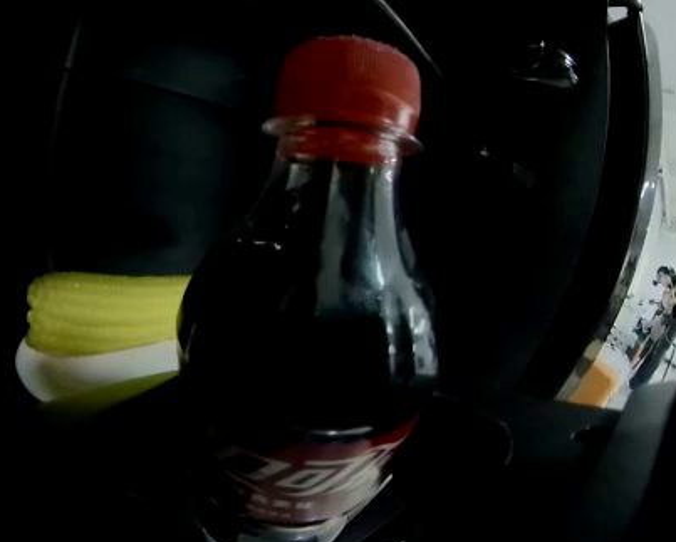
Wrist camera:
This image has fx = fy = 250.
I need to know if the spot at 391,324 is closer than 6 cm to the camera.
A) No
B) Yes
Answer:
A
What is the distance between the white dish at 104,370 and the spot at 406,88, measured point to point?
A) 36.9 cm
B) 19.6 cm
C) 69.8 cm
Answer:
B
Which sits in front relative to the camera, the red cap at 348,81 or the white dish at 104,370?
A) the white dish
B) the red cap
Answer:
B
Please verify whether the lens is less than 3 cm from the cola bottle at 319,348.
A) No
B) Yes
Answer:
A
Under 9 cm from the camera, the spot at 133,289?
A) Yes
B) No
Answer:
B
How far does the spot at 400,81 lie from the point of view of this shot?
A) 24.9 cm
B) 13.3 cm
C) 7.1 cm
Answer:
C
The spot at 401,329 is less than 20 cm from camera, true?
A) No
B) Yes
Answer:
B
Estimate the camera's range to the spot at 406,88.
A) 7.4 cm
B) 12.8 cm
Answer:
A
